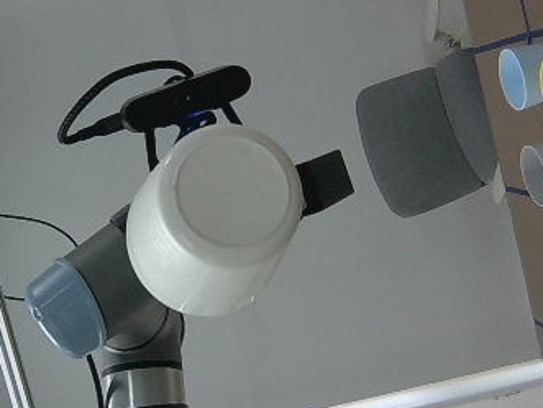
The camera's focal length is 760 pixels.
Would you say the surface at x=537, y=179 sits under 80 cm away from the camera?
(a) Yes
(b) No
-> b
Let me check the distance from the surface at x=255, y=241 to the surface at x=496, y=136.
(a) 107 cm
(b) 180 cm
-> a
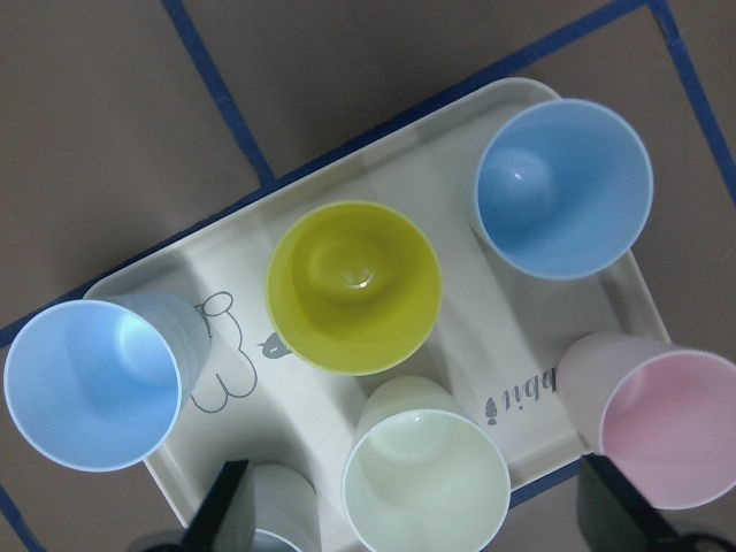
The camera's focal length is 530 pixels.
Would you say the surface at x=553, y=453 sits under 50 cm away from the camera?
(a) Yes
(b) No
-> a
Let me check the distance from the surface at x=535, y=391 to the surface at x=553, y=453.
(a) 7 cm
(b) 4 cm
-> b
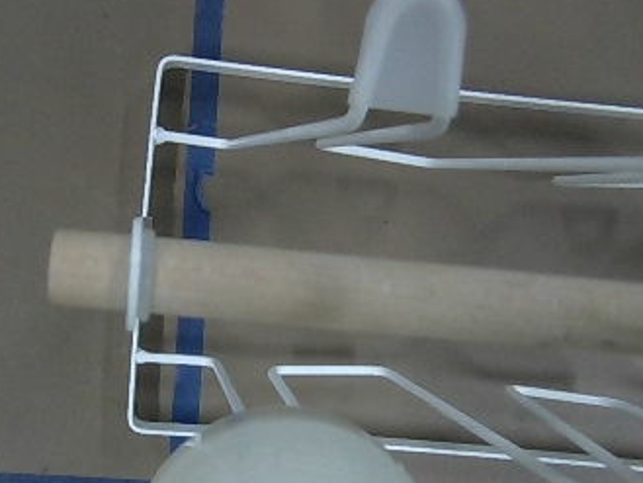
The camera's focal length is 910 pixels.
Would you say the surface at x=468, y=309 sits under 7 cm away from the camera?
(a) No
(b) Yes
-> a
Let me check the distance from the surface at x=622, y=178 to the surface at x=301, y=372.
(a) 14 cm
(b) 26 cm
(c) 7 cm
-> a
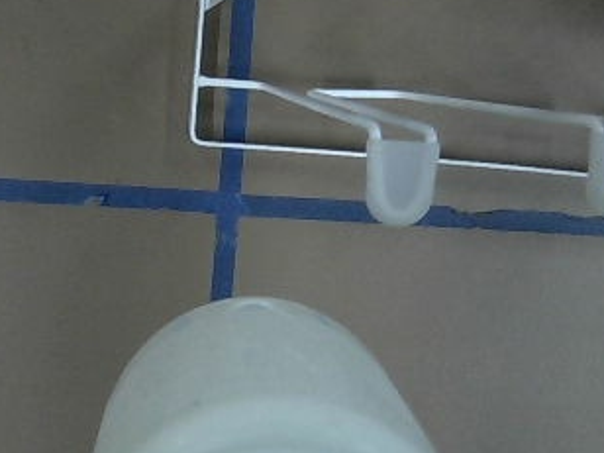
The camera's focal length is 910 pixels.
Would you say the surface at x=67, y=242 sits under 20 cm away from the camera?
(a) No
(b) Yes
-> a
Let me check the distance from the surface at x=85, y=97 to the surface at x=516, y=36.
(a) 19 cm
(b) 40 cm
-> a
